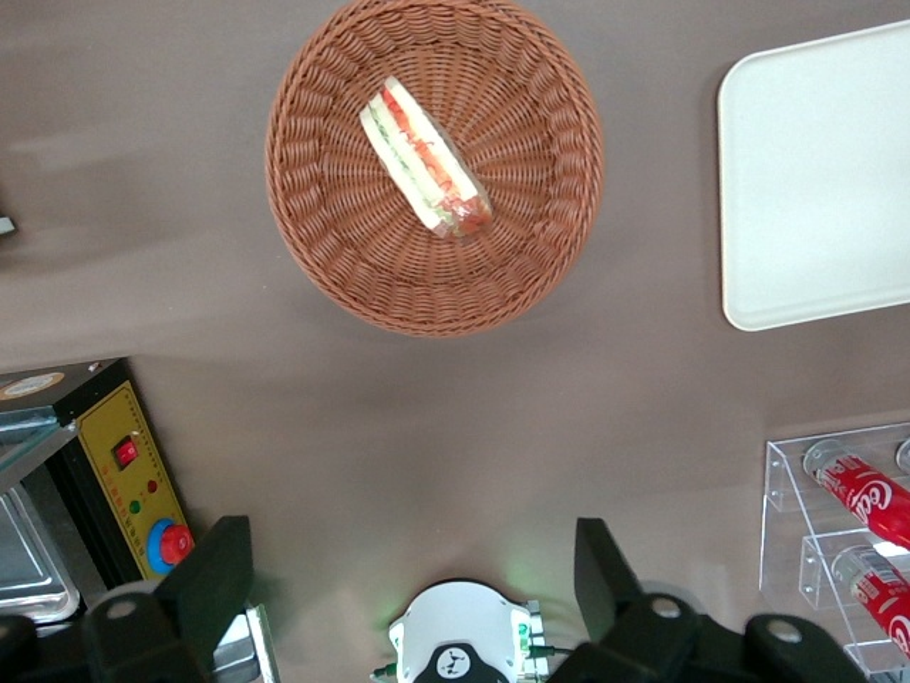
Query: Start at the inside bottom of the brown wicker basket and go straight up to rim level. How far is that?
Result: 0.04m
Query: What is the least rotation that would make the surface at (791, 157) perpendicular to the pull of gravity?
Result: 0°
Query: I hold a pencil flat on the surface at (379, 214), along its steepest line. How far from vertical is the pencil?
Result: 88°
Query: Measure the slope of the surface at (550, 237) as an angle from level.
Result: 59°
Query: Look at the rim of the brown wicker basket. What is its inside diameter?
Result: 0.27m
